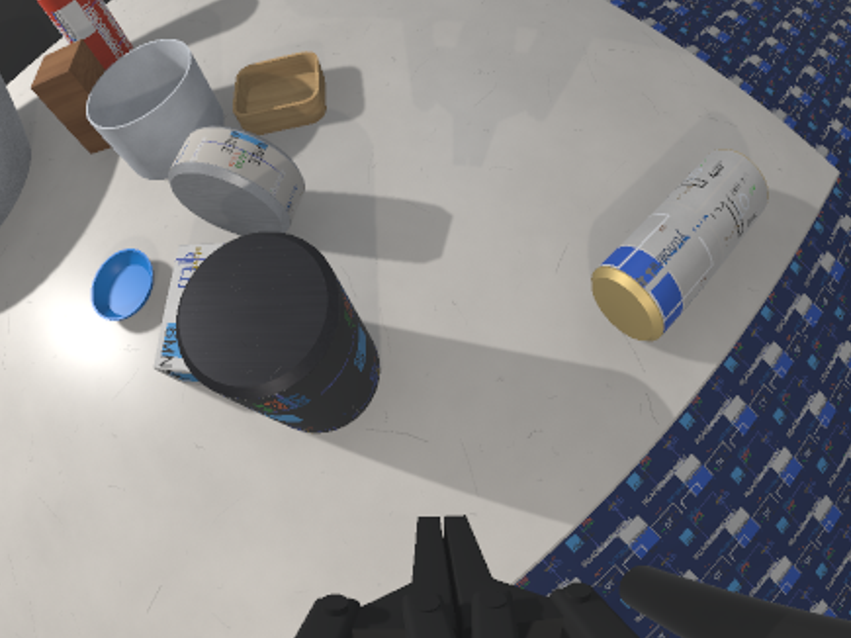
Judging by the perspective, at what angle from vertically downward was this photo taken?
20 deg.
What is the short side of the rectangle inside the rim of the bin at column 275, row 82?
2.2 inches.
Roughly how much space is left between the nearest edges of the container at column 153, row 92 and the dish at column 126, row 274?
2.7 inches.
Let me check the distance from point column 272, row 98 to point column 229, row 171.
6.0 inches.
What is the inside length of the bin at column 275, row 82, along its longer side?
2.5 inches.
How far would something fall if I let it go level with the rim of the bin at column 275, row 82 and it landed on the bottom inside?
0.8 inches.
